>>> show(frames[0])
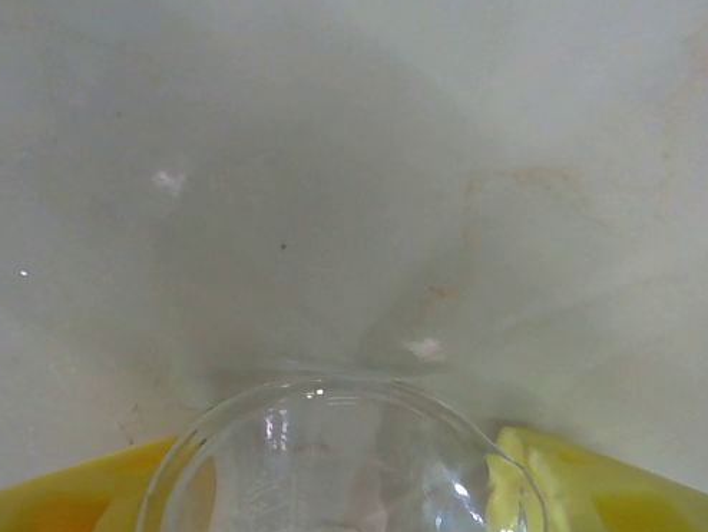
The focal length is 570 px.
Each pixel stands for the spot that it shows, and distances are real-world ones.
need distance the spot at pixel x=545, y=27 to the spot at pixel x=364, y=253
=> 1.4 inches
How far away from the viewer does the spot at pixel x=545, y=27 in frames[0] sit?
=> 2.6 inches
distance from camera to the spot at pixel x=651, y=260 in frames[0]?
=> 3.1 inches
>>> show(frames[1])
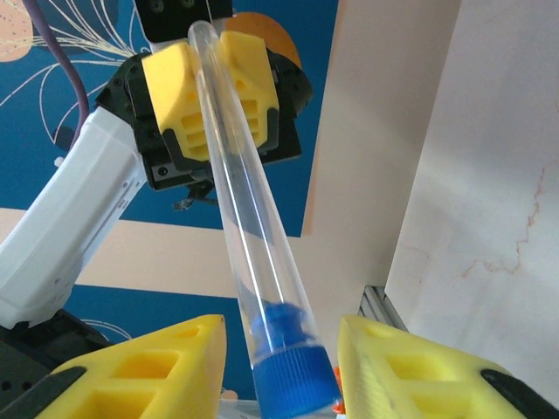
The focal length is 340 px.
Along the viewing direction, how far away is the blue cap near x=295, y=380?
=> 2.4 inches
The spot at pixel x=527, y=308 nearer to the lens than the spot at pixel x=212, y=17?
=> no
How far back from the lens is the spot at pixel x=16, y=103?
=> 18.2 inches
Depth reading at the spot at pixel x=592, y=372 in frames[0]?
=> 3.4 inches
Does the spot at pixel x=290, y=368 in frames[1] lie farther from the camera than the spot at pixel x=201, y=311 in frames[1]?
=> no
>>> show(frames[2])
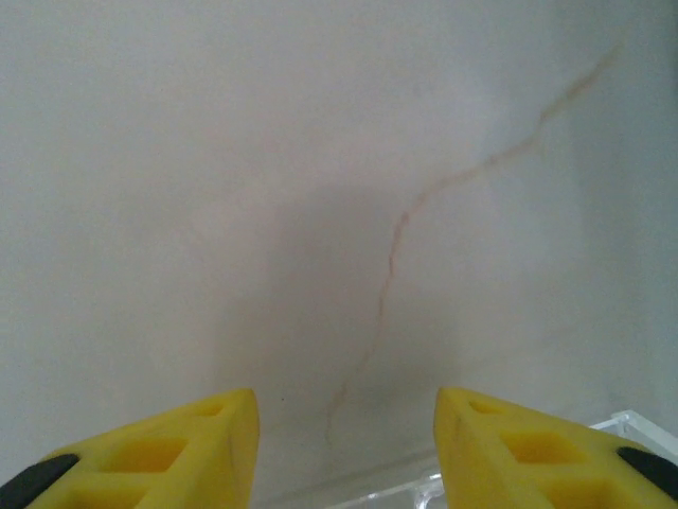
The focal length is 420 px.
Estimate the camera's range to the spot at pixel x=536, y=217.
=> 4.3 inches
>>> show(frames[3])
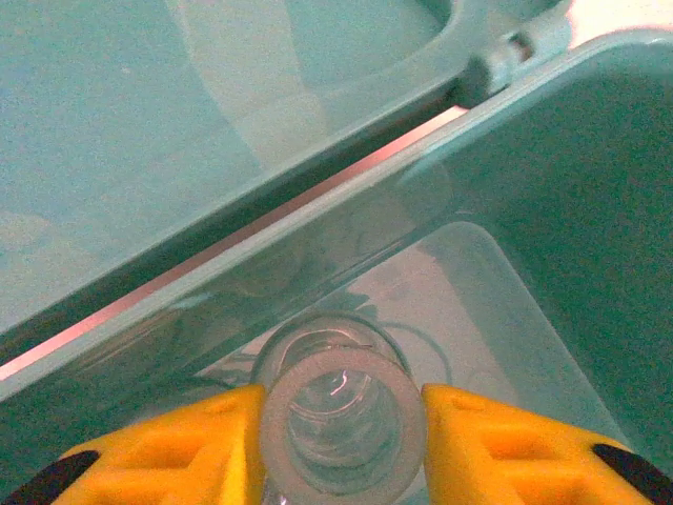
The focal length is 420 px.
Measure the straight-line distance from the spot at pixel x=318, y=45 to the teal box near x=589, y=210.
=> 5.7 inches
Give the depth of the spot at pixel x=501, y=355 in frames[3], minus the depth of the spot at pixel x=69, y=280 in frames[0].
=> 4.0 inches
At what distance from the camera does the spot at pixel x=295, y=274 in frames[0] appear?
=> 3.3 inches
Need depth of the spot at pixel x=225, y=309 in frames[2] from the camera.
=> 4.3 inches
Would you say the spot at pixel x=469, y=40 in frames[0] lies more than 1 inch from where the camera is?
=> yes
